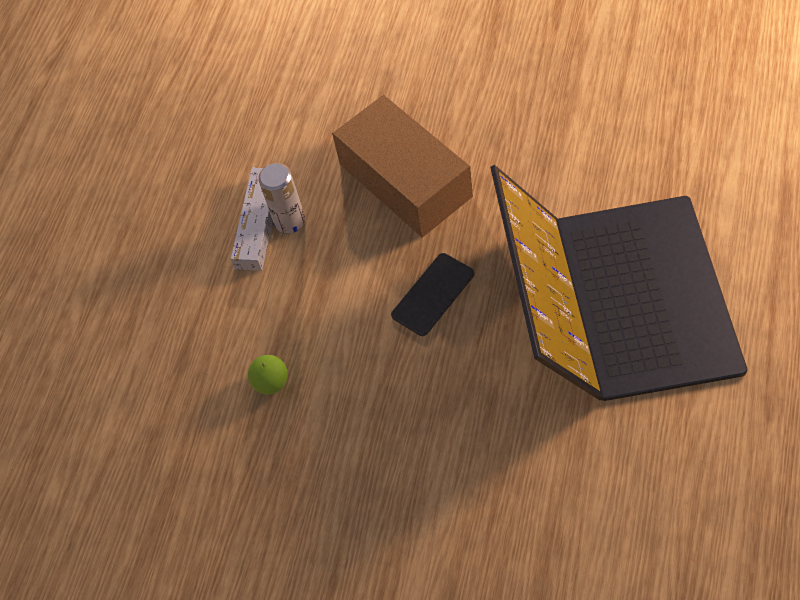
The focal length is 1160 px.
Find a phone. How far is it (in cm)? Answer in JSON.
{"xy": [432, 294], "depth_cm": 183.7}
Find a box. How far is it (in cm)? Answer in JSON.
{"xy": [252, 228], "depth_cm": 190.7}
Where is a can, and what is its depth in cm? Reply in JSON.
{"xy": [281, 198], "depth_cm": 184.1}
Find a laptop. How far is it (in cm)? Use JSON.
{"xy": [619, 295], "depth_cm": 179.6}
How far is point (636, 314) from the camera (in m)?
1.776
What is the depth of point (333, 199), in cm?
195.9
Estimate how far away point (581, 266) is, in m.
1.829
